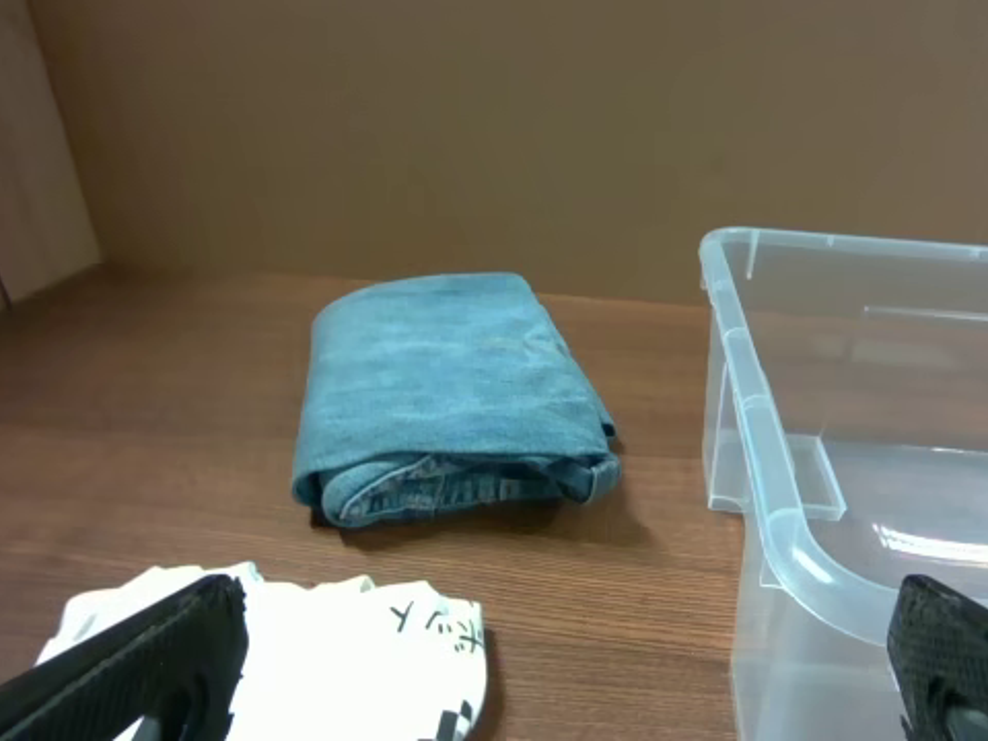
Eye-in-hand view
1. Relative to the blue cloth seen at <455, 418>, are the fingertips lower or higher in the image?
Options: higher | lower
lower
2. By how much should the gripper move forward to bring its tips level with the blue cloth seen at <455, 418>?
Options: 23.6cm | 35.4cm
23.6cm
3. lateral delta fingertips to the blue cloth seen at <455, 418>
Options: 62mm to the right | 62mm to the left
62mm to the left
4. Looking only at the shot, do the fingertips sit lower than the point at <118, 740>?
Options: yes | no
no
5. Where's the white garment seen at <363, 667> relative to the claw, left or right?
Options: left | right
left
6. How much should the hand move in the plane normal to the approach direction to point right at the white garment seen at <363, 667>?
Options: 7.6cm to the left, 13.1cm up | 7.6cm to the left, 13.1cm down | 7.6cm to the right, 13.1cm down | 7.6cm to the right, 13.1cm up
7.6cm to the left, 13.1cm down
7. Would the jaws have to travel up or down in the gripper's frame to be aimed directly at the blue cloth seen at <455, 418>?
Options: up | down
down
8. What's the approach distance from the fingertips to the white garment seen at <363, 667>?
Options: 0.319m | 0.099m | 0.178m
0.099m
